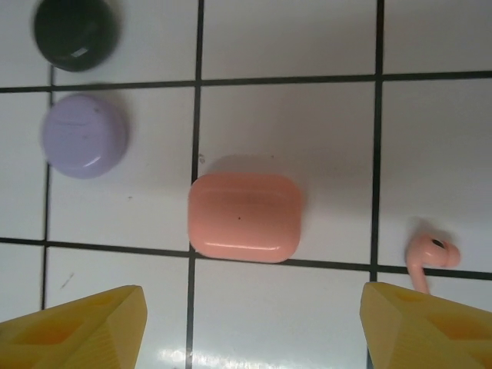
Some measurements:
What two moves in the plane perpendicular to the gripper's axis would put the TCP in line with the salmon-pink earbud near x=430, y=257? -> 85 mm to the right, then 21 mm down
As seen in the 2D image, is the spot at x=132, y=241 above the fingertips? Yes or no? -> yes
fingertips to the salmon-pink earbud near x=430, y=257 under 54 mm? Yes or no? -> no
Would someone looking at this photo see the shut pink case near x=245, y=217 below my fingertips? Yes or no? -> no
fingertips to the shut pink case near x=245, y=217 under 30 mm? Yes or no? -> no
